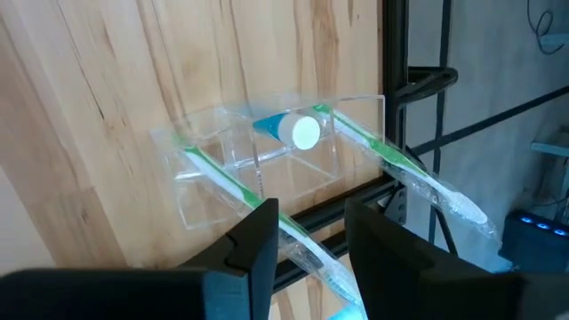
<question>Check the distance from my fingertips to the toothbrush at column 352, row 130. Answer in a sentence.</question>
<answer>I estimate 15.9 cm.</answer>
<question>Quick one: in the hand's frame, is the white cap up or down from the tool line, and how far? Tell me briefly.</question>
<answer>1.0 cm up.</answer>
